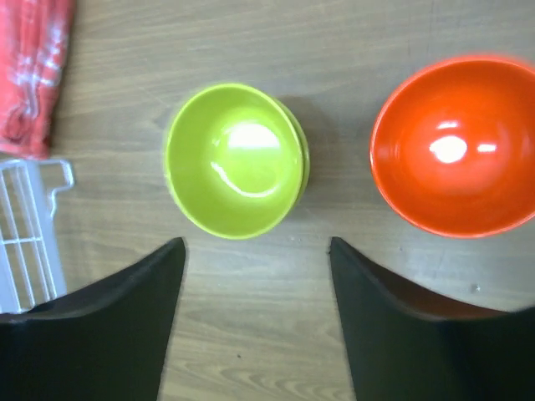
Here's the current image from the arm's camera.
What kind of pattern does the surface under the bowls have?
It has a wood-grain pattern with streaky lines.
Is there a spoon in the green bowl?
No, there isn't.
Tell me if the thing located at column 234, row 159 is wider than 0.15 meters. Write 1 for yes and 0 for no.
0
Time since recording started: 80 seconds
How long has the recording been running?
The recording has been running for 80 seconds.
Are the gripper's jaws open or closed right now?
They are open.
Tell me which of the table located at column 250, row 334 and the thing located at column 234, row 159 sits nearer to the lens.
The thing located at column 234, row 159
